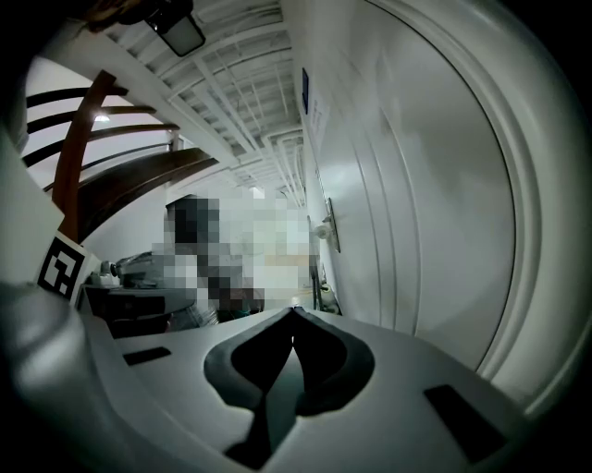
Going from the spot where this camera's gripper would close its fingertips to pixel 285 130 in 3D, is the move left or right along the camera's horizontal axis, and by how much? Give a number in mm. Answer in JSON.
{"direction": "left", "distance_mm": 98}

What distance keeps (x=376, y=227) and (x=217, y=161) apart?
8.188 ft

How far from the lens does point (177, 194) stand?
2.43 m

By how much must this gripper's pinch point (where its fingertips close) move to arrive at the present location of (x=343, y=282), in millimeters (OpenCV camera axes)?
(352, 247, 816)

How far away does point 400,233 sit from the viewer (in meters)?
0.24

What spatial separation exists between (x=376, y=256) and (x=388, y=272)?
0.07 metres

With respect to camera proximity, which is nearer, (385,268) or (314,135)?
(385,268)

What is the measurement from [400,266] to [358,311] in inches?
19.63

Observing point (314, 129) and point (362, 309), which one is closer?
point (362, 309)

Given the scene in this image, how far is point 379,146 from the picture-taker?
233 mm

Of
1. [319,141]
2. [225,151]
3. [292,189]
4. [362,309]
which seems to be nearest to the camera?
[362,309]

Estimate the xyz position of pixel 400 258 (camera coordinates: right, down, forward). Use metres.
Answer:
(0.226, 0.040, 0.252)

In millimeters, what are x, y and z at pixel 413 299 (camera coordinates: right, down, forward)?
(241, 123, 219)

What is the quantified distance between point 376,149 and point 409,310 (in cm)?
35.8

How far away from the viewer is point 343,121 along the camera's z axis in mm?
338

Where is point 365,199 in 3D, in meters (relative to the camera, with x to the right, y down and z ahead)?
(0.202, -0.114, 0.360)

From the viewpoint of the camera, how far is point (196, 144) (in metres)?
1.35

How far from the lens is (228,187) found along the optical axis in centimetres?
313.5

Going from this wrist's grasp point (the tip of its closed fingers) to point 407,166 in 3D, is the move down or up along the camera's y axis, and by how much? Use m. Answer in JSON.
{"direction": "up", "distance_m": 0.175}

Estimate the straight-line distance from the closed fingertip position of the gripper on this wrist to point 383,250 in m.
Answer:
0.32

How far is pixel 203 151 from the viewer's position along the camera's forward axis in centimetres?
151.5

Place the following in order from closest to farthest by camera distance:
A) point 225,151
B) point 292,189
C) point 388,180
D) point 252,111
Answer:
point 388,180 → point 252,111 → point 225,151 → point 292,189

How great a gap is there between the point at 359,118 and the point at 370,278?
0.47 meters

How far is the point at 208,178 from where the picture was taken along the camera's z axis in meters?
2.30

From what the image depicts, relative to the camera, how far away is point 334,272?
4.508ft

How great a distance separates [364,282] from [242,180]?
3.70 metres
